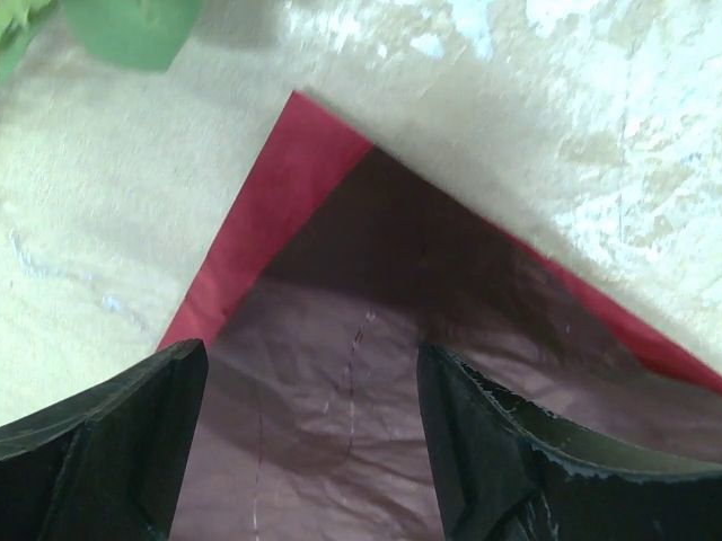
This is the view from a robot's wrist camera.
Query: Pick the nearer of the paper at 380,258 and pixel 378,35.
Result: Looking at the paper at 380,258 and pixel 378,35, the camera sits closer to pixel 378,35.
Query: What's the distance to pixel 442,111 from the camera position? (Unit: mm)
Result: Looking through the camera, pixel 442,111 is about 130 mm away.
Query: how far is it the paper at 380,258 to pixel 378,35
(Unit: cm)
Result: A string stretched from the paper at 380,258 to pixel 378,35 would measure 6.3 cm.
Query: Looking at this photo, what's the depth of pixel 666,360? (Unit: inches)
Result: Pixel 666,360 sits 6.1 in from the camera.
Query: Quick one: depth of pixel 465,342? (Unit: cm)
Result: The camera sees pixel 465,342 at a depth of 16.1 cm.
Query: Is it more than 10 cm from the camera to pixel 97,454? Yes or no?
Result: No.
